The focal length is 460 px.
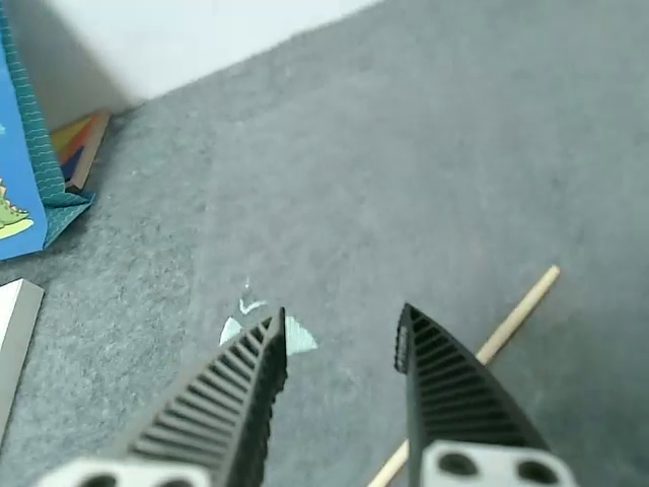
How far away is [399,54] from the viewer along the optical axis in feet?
1.220

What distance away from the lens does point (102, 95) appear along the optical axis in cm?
50.1

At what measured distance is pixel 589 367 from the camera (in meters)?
0.201

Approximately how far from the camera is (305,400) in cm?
24.5

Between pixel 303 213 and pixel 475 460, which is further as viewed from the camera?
pixel 303 213

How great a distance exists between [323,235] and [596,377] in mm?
168

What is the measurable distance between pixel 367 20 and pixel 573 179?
252 mm

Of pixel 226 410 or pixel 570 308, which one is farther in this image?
pixel 570 308

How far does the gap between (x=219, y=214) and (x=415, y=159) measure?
0.153 m

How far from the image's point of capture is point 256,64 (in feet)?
1.492

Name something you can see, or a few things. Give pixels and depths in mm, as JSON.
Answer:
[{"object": "blue box", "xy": [20, 194], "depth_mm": 387}, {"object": "pale teal scrap", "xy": [296, 336], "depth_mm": 268}, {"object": "chopstick", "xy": [517, 318], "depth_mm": 224}]

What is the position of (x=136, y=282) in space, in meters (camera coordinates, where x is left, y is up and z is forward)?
(0.143, -0.030, 0.351)

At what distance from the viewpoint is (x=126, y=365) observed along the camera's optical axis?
0.308 m

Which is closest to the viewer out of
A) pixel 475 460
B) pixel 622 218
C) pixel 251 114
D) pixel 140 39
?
pixel 475 460

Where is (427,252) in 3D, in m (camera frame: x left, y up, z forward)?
(-0.060, -0.005, 0.264)

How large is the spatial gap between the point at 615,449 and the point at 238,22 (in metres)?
0.438

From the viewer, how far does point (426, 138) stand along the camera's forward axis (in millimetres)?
311

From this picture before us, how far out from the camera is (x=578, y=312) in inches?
8.47
